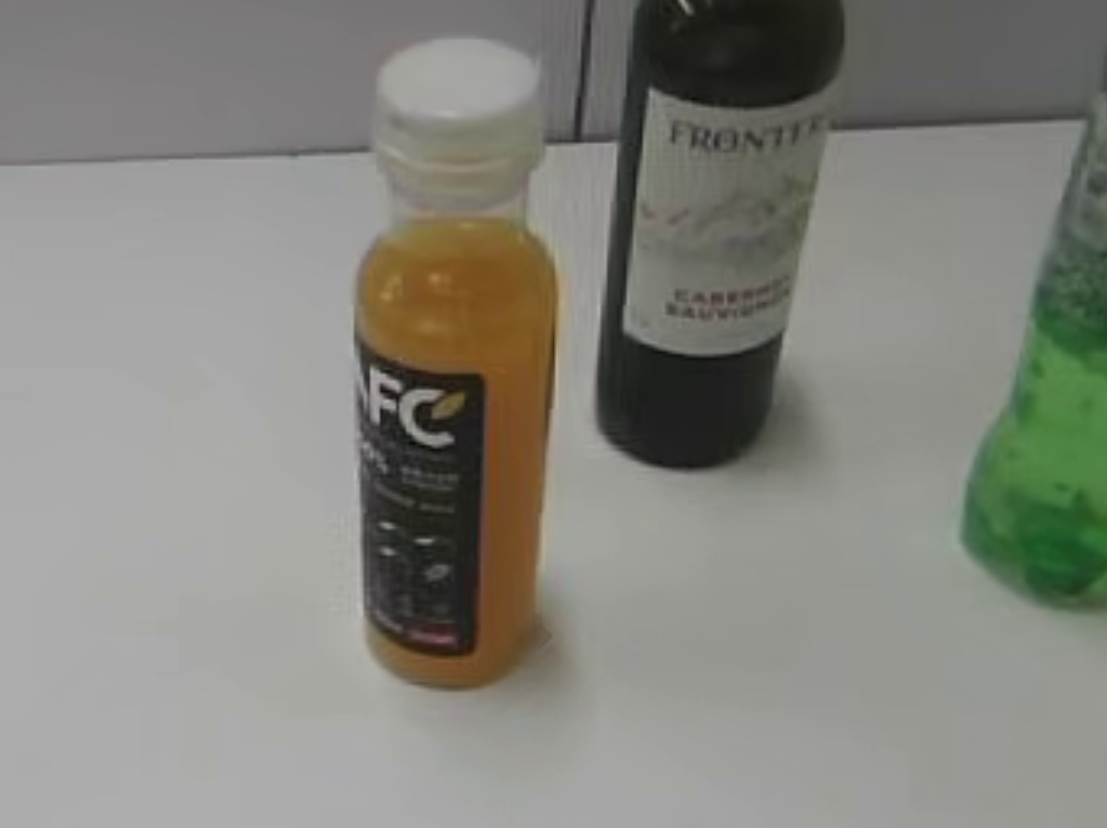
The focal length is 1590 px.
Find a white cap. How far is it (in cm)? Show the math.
Pixel: (459, 105)
Edges: (374, 123), (540, 123)
Size in pixels = 540 - 374 = 166 px
True size ~ 3.7 cm
Distance from the camera = focal length * true size / size in pixels = 1590 * 3.7 / 166 = 35.4 cm
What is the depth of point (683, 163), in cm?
45.6
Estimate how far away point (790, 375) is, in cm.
58.6
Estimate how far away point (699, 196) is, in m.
0.461
